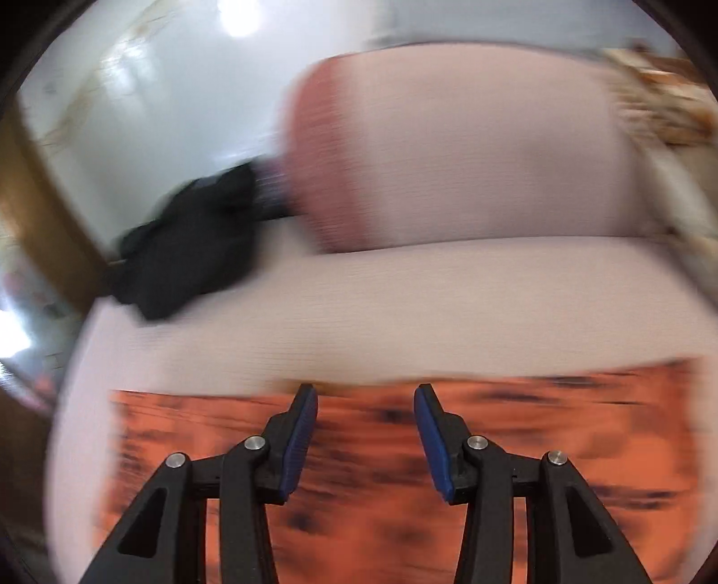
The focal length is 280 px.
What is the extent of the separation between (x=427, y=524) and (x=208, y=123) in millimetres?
676

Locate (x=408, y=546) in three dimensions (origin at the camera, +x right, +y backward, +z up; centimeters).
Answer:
(2.6, -9.8, -13.5)

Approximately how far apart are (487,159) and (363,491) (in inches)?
10.24

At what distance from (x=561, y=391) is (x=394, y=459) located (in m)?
0.121

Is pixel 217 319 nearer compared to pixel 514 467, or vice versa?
pixel 514 467

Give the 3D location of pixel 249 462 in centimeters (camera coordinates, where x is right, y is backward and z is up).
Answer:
(-3.0, -6.1, -4.6)

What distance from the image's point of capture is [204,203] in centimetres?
23.4

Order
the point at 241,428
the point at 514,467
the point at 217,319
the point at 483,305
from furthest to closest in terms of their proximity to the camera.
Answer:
the point at 217,319 > the point at 483,305 > the point at 241,428 > the point at 514,467

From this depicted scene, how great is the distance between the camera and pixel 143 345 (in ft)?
0.818

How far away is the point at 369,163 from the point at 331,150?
1.58 inches

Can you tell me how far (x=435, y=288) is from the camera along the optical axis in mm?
230

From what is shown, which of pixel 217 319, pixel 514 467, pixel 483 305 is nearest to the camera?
pixel 514 467

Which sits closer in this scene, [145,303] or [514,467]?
[514,467]

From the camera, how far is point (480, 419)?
14.3 centimetres

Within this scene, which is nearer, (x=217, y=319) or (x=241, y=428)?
(x=241, y=428)

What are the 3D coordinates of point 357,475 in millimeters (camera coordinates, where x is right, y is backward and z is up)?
(-1, -136, -107)

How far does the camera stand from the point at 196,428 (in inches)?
6.81

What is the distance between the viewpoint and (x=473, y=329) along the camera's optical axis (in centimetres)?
19.3

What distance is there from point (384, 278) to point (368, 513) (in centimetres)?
19.1

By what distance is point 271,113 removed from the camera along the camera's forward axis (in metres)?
0.425

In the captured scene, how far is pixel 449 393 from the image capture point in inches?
6.34

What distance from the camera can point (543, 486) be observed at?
0.053m

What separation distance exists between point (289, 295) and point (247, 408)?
0.113 metres
